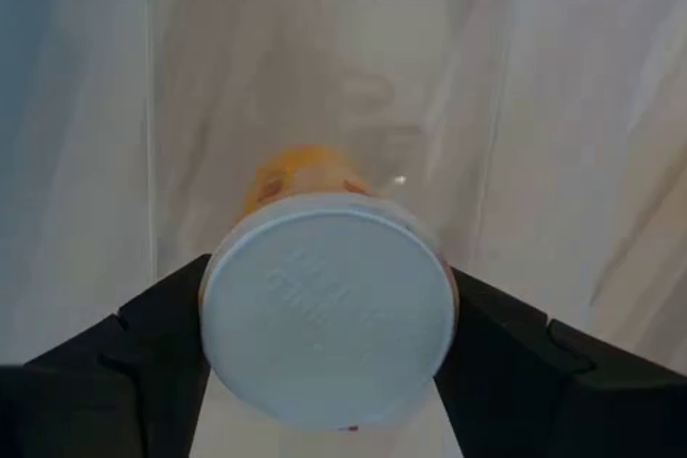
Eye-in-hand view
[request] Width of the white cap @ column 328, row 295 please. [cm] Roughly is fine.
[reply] 4
